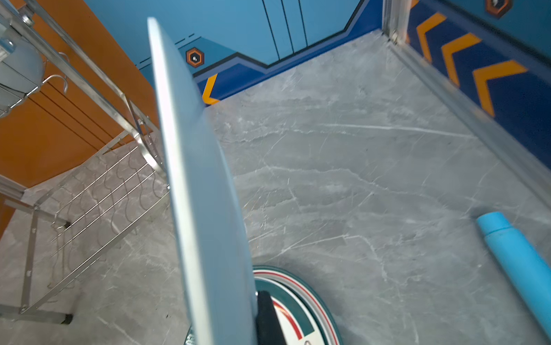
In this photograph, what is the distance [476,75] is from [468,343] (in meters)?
0.382

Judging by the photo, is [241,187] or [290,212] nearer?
[290,212]

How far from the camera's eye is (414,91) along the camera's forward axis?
445 millimetres

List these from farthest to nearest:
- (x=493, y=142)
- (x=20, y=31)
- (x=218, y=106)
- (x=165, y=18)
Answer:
(x=218, y=106) → (x=165, y=18) → (x=493, y=142) → (x=20, y=31)

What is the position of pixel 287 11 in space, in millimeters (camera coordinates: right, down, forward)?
(24, -333, 519)

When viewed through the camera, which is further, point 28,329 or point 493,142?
point 28,329

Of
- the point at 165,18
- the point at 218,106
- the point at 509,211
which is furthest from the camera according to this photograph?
the point at 218,106

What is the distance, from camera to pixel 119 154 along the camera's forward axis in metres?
0.624

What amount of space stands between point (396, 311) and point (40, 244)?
76.6 centimetres

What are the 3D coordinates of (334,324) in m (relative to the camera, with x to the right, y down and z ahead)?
(0.063, 0.157, 0.269)

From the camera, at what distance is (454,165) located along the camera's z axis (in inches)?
14.18

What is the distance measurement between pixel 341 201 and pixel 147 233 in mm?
373

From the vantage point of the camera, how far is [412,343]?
0.273 metres

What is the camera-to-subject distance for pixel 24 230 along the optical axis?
572mm

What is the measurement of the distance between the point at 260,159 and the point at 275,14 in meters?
0.307

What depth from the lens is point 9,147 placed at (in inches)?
23.22

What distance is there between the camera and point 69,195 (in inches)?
23.30

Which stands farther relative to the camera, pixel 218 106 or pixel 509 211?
pixel 218 106

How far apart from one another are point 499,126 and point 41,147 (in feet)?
3.480

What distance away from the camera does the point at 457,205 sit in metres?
0.333

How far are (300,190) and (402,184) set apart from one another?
14.9 centimetres

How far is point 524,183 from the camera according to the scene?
0.327 meters

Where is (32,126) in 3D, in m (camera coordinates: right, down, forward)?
(-0.659, -0.115, 0.562)
